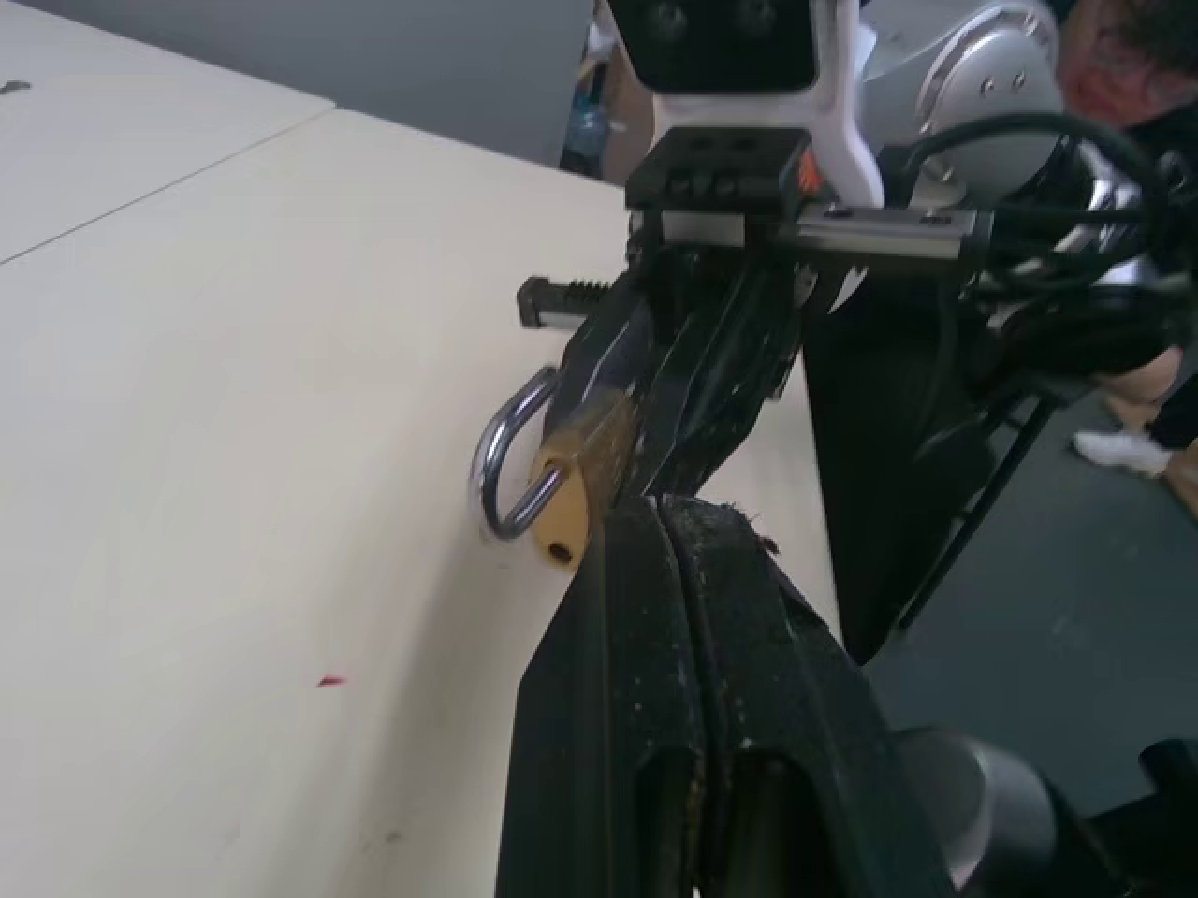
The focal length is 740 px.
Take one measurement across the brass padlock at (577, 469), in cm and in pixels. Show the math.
Real size: about 3.1 cm
Edges: (542, 551), (613, 390)
Size in pixels = sqrt((613 - 542)^2 + (551 - 390)^2) = 176 px
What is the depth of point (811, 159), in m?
0.158
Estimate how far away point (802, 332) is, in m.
0.177
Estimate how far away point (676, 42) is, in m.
0.148
